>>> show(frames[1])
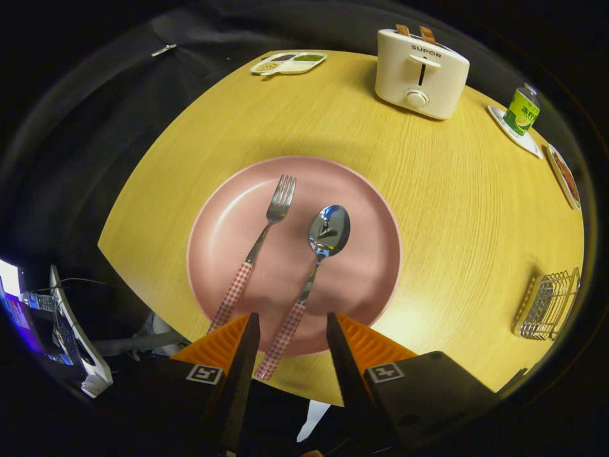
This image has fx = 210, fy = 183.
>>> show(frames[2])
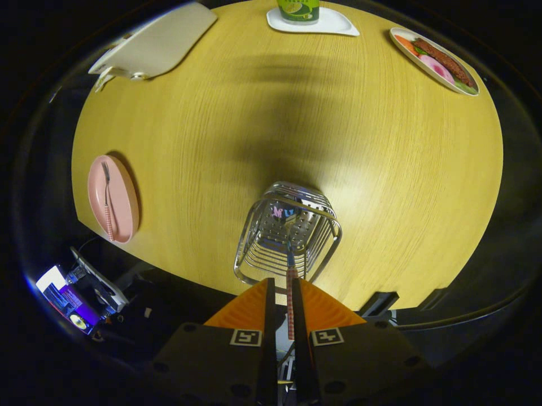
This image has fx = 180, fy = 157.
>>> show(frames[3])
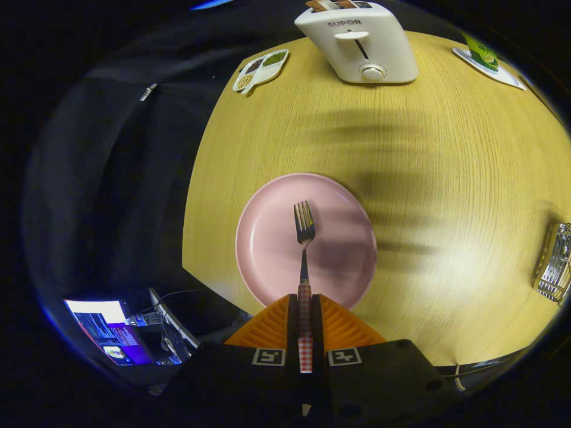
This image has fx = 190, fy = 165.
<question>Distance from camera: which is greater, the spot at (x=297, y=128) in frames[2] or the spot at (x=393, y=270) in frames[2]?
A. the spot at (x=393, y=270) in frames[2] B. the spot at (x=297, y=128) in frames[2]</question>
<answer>A</answer>
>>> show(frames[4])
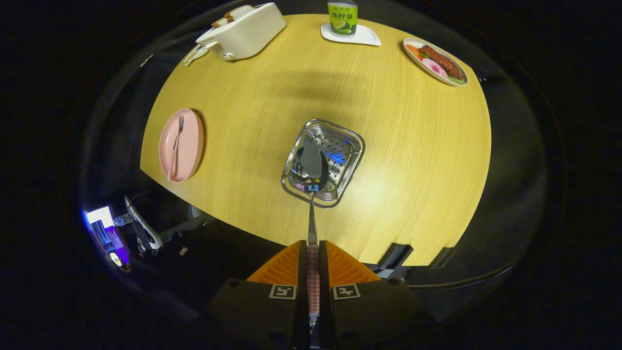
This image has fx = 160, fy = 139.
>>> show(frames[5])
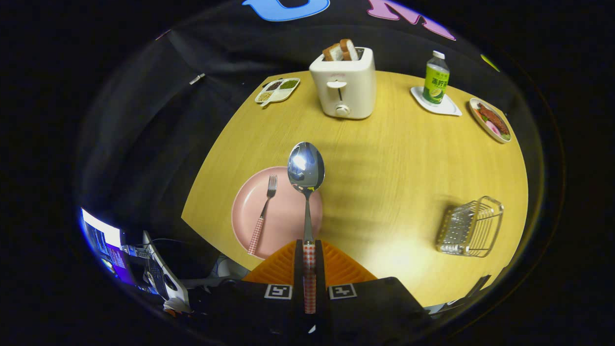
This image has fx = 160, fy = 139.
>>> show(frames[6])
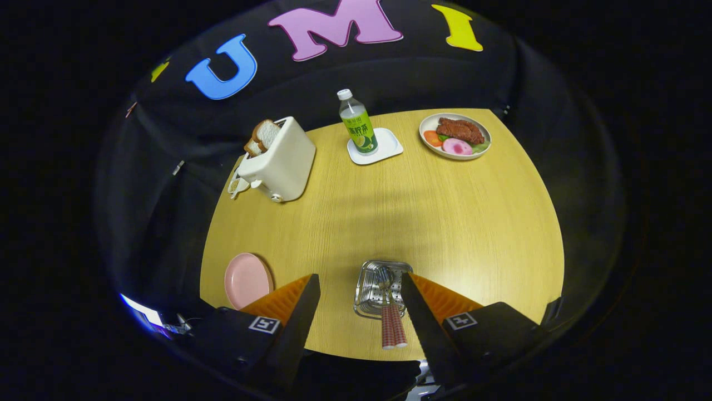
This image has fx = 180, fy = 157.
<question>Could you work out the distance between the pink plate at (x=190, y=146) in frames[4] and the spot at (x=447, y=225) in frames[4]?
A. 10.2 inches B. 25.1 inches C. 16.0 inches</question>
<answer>B</answer>
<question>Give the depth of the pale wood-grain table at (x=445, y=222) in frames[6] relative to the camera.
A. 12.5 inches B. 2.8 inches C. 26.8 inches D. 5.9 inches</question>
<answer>A</answer>
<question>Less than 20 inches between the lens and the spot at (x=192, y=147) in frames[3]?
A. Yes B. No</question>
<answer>B</answer>
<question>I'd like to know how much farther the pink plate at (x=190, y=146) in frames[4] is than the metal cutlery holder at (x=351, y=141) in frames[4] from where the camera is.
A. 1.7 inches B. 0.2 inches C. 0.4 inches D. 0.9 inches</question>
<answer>A</answer>
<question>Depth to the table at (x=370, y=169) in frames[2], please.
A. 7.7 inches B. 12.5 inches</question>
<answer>A</answer>
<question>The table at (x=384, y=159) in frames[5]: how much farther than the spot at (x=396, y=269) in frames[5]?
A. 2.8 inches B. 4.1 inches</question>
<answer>B</answer>
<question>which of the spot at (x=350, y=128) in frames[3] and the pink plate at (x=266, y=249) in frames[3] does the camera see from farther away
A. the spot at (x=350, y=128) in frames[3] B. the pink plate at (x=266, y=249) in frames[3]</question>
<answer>B</answer>
